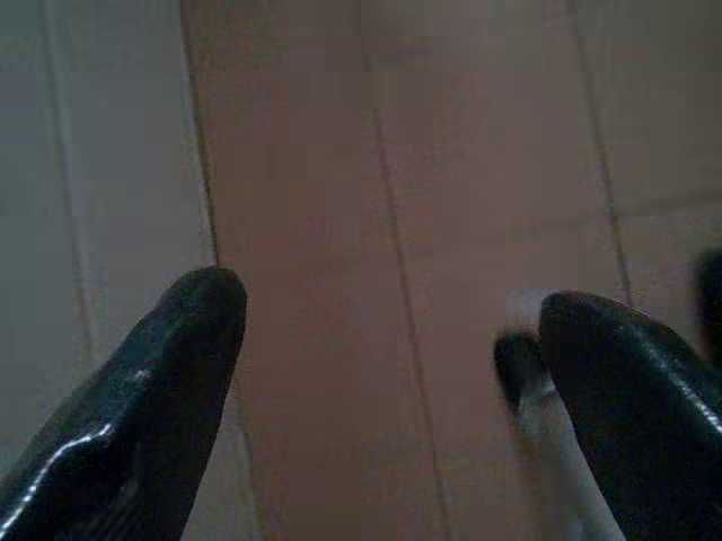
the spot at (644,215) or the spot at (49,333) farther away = the spot at (644,215)
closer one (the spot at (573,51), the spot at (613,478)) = the spot at (613,478)
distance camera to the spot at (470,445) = 641 mm
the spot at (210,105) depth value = 709 mm
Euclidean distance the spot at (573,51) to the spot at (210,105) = 534 mm
